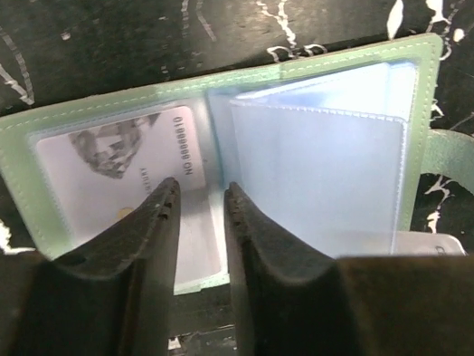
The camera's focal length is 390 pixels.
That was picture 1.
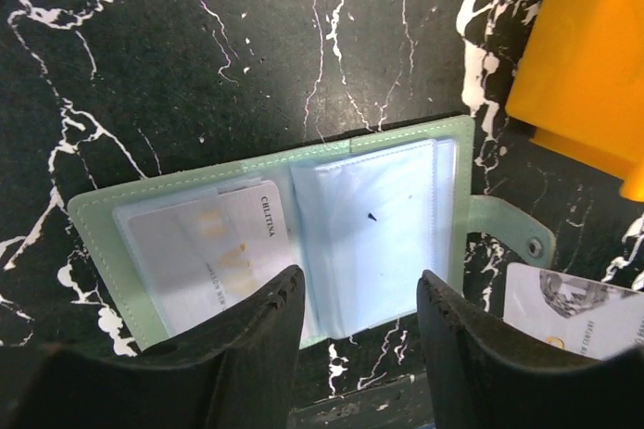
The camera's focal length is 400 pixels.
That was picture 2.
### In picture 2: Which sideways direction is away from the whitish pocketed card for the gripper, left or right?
left

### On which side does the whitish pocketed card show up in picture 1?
left

